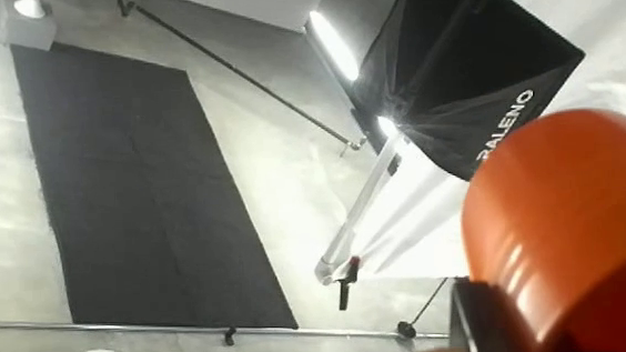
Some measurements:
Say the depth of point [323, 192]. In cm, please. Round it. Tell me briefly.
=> In this image, the depth of point [323, 192] is roughly 492 centimetres.
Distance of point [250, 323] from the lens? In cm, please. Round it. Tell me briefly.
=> Point [250, 323] appears at a camera distance of 380 centimetres.
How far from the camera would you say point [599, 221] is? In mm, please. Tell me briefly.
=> Along the camera's viewing axis, point [599, 221] is 143 millimetres out.
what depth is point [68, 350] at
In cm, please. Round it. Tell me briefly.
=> The estimated depth of point [68, 350] from the camera is 320 centimetres.
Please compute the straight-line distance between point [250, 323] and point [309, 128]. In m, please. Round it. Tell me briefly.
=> Going straight from point [250, 323] to point [309, 128] covers 1.93 metres.
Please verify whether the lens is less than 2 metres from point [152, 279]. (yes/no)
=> No
